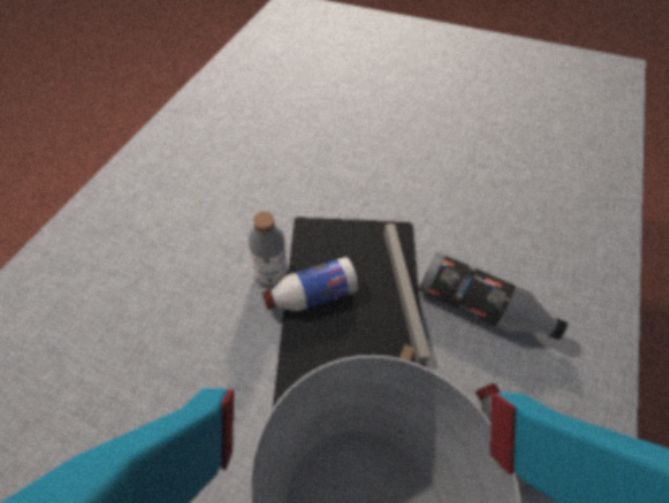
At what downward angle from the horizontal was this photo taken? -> 53°
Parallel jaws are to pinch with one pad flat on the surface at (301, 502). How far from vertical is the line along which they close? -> 0°
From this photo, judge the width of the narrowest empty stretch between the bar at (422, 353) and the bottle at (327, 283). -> 2.8in
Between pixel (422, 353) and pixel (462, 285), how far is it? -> 4.6in
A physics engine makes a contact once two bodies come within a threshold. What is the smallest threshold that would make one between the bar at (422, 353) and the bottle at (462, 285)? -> 0.4in
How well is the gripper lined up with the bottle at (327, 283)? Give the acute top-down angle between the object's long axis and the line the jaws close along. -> 20°
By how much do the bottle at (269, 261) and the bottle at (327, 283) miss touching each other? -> 0.4in
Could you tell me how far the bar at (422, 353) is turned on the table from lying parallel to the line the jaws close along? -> 84°
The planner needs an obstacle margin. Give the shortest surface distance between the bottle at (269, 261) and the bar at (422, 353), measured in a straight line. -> 6.9in
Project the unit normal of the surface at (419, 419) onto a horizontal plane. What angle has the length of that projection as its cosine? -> 6°
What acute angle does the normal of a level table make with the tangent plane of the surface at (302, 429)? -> 7°
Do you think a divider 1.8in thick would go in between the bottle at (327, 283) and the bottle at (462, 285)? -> yes
